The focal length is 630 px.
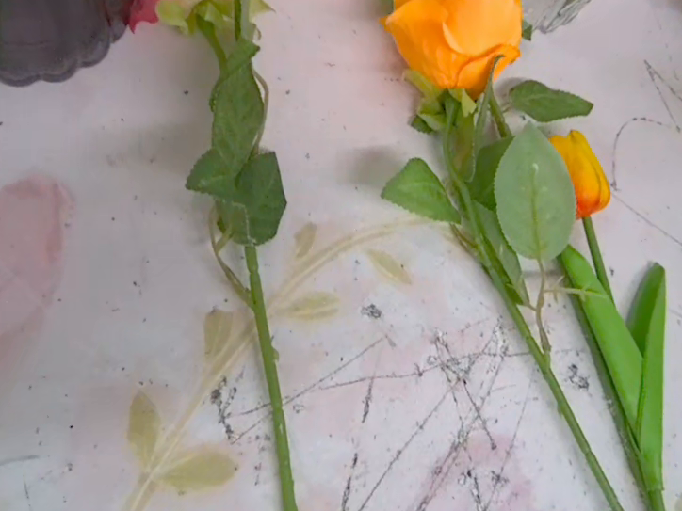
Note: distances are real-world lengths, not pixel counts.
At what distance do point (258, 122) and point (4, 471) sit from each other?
162 mm

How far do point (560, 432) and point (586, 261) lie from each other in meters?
0.08

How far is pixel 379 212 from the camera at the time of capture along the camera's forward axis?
1.055 feet

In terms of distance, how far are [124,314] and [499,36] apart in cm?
21.3

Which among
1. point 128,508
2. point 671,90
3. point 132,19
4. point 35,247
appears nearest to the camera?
point 128,508

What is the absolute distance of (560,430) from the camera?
0.31m

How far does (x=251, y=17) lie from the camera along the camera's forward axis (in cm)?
30.3

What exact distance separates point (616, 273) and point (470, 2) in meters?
0.16

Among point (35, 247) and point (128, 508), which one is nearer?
point (128, 508)

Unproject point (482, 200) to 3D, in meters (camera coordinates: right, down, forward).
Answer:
(0.072, -0.027, 0.315)

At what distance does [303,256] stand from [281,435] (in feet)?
0.25

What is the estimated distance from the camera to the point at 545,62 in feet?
1.25

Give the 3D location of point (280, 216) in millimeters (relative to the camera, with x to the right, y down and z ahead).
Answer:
(-27, -18, 298)

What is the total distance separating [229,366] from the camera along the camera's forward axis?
28.2 cm

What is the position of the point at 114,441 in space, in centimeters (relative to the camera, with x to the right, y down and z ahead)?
(-8.8, 6.7, 26.3)

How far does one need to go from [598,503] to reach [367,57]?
0.24 m

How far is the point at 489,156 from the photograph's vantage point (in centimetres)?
32.2

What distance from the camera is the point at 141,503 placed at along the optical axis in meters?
0.26

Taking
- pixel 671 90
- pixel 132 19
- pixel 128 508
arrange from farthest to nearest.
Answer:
pixel 671 90 → pixel 132 19 → pixel 128 508

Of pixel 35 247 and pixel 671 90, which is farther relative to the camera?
pixel 671 90

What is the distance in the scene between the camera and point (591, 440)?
12.18 inches

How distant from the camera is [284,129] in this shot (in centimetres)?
32.2

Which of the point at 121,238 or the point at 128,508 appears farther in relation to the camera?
the point at 121,238
